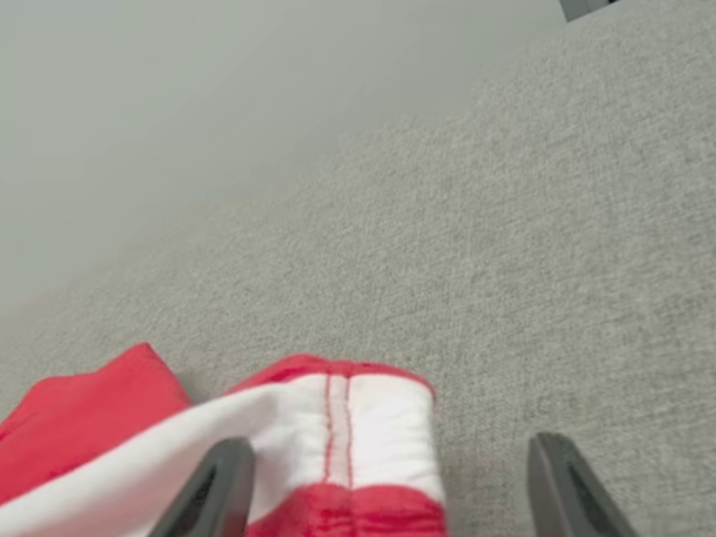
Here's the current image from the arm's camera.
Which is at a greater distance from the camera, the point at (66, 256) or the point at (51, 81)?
the point at (66, 256)
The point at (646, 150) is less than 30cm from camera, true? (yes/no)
yes
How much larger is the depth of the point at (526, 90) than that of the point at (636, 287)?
11.6cm
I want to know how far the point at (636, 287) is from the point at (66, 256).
77.6cm
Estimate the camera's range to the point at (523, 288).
17.2cm
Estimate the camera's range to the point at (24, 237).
81.1cm
